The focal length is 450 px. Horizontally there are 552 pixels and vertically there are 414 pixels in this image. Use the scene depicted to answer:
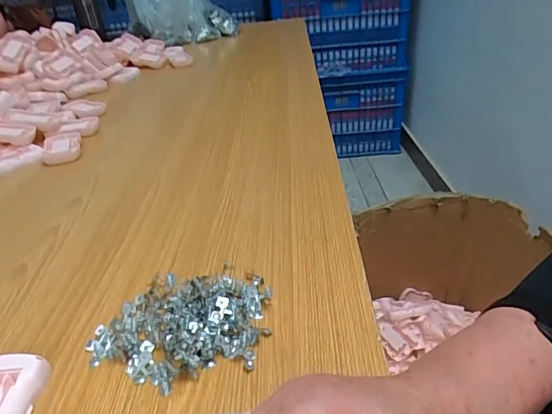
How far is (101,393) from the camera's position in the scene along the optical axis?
1.053 feet

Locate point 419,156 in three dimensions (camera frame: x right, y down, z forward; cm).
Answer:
(63.7, -22.6, 201.2)

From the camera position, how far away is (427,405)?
0.20m

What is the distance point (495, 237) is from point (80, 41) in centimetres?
116.4

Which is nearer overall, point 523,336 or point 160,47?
point 523,336

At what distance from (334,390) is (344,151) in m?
2.07

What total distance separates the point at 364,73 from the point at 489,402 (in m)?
1.84

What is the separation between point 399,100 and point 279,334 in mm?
1869

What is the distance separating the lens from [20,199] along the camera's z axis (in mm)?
588

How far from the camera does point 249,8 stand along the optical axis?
1.82 meters

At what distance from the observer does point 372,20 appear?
173.2 centimetres

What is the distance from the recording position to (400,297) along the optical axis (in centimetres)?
124.9

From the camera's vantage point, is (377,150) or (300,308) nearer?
(300,308)

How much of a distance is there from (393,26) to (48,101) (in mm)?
1390

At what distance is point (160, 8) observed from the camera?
1.35 meters

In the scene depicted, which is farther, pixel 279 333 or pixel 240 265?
pixel 240 265

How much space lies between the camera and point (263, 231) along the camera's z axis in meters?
0.49

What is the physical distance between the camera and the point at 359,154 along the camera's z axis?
2.24m

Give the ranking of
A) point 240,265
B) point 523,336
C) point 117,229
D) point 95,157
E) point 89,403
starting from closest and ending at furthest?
1. point 523,336
2. point 89,403
3. point 240,265
4. point 117,229
5. point 95,157

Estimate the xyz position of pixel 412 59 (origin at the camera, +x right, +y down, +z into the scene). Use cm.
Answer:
(58.4, -63.0, 193.6)

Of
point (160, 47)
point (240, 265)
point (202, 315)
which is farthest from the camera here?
point (160, 47)

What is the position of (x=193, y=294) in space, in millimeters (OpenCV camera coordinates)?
(-68, 73, 372)

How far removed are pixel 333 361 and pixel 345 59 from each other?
5.556 ft
